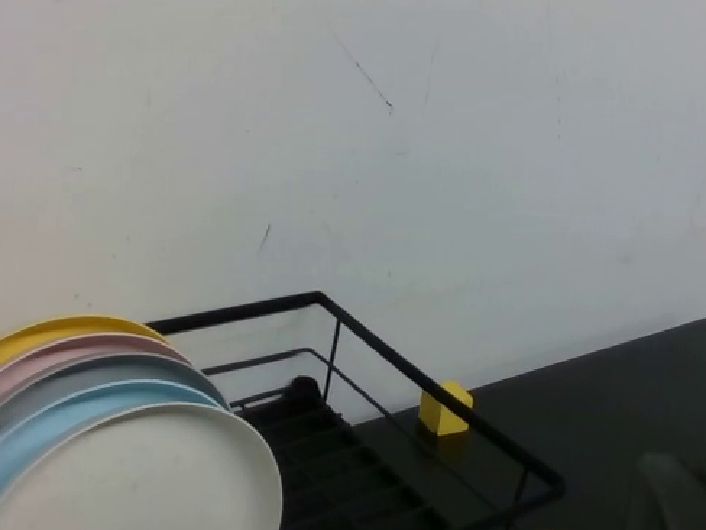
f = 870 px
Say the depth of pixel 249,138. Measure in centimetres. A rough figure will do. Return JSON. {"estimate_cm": 65}
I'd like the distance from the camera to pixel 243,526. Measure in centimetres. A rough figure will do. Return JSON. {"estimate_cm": 56}
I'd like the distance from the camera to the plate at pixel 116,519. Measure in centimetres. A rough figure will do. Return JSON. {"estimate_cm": 51}
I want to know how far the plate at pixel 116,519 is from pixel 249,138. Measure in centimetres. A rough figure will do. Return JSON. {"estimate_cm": 29}
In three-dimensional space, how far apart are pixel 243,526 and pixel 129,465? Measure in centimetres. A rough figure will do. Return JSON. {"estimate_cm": 10}
